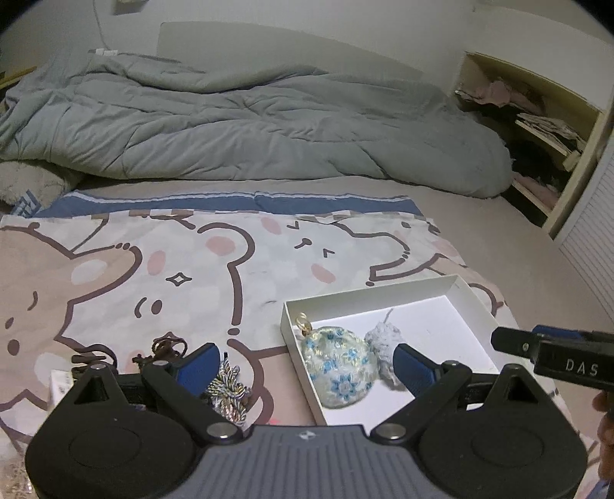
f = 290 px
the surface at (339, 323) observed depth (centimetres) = 39
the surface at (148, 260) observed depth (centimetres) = 39
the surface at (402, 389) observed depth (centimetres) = 33
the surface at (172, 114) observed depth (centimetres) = 59
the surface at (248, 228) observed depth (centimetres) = 48
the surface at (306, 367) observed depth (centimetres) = 30
